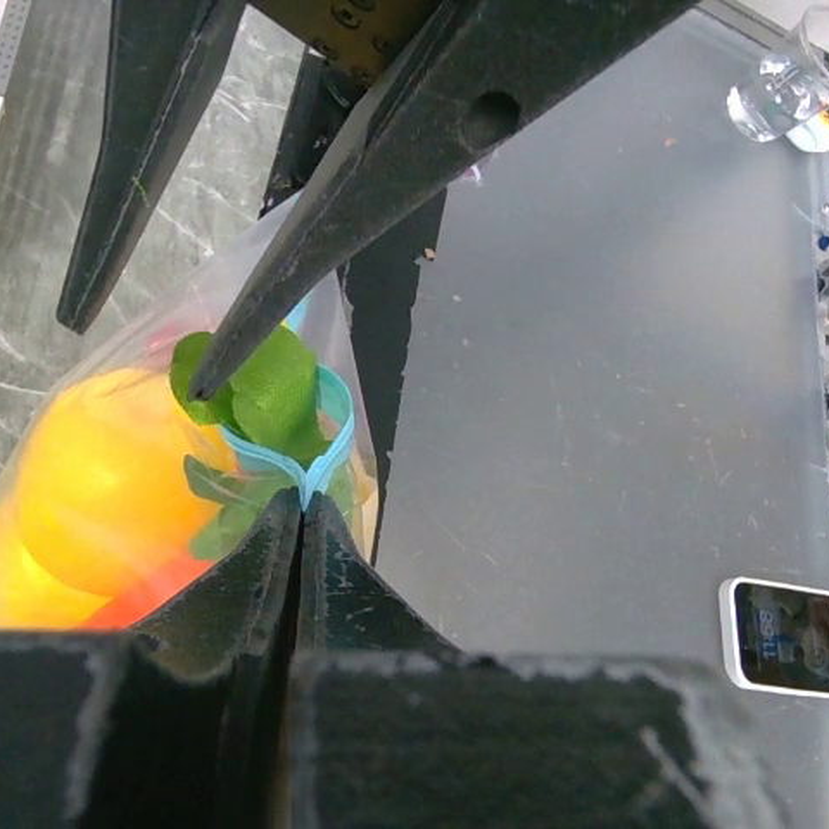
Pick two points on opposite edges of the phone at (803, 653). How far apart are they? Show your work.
True size: about 7.7 cm
Edges: (800, 695), (809, 590)
Size in pixels = sqrt((809 - 800)^2 + (695 - 590)^2) = 105 px
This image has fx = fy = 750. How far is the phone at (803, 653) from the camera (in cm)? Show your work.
Depth = focal length * true size / size in pixels = 750 * 7.7 / 105 = 55.0 cm
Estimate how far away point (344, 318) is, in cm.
48.3
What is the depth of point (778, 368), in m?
0.628
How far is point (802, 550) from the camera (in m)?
0.577
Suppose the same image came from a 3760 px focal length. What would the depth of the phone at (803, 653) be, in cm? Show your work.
Depth = focal length * true size / size in pixels = 3760 * 7.7 / 105 = 275.7 cm
